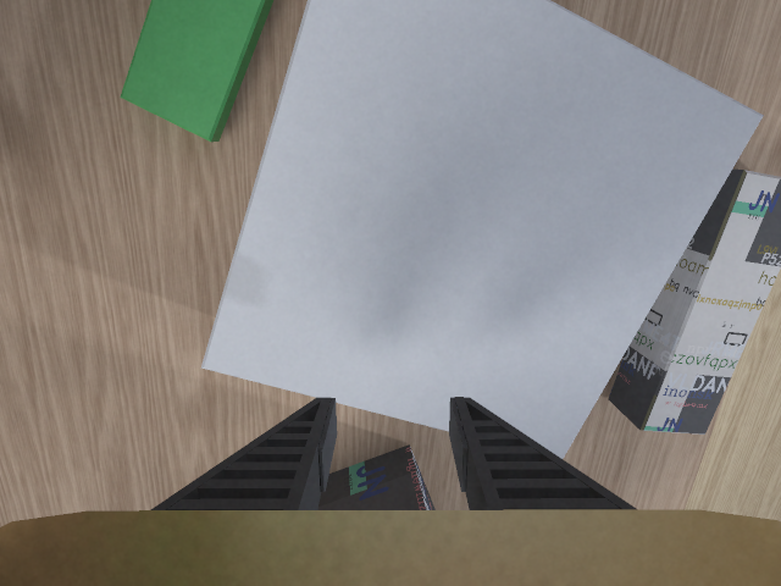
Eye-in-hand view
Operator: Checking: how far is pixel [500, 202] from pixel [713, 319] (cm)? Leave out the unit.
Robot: 9.8
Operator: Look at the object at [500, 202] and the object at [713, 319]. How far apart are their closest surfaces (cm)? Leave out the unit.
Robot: 1.5
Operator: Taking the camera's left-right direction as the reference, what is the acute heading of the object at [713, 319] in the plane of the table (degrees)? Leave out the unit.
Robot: 81
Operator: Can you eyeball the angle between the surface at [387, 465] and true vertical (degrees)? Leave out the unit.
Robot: 0
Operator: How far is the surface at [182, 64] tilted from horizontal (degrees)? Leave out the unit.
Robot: 0
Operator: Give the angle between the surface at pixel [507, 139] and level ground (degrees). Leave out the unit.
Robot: 0
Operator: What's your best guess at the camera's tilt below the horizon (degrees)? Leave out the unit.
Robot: 69
